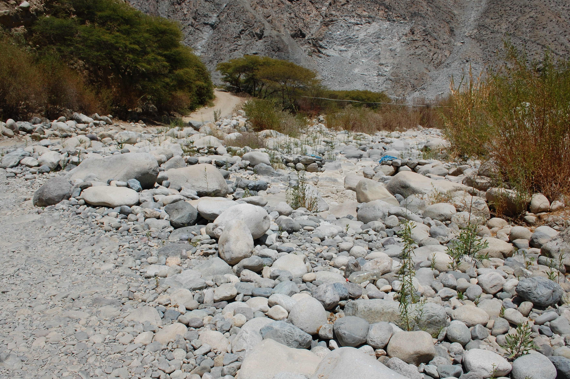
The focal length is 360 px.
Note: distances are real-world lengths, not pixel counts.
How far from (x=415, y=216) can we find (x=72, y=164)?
184 inches

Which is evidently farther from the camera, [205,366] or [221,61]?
[221,61]

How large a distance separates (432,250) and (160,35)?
1272 cm

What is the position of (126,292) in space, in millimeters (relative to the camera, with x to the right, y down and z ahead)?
(-1089, 703, 2487)

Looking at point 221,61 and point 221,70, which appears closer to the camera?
point 221,70

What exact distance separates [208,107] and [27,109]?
1090 cm

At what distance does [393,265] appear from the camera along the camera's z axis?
283cm

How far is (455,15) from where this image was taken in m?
35.3

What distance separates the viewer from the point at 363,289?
100 inches

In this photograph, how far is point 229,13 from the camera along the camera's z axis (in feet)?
110

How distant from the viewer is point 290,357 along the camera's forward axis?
1838mm

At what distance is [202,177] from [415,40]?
112 ft

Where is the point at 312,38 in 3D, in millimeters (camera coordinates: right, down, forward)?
(2604, -14427, 35059)

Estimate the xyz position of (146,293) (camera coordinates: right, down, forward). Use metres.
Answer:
(-0.96, 0.72, 2.51)

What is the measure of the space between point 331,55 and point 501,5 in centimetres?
1581

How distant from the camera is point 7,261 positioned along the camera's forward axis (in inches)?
111

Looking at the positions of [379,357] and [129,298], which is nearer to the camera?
[379,357]

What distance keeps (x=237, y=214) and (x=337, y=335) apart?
1.57 m

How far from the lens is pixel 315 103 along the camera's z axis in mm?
20028

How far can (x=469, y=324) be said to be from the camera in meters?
2.13

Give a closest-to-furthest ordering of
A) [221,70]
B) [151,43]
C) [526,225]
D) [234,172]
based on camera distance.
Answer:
1. [526,225]
2. [234,172]
3. [151,43]
4. [221,70]

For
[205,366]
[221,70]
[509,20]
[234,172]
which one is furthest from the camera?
[509,20]

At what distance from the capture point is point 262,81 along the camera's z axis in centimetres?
2268
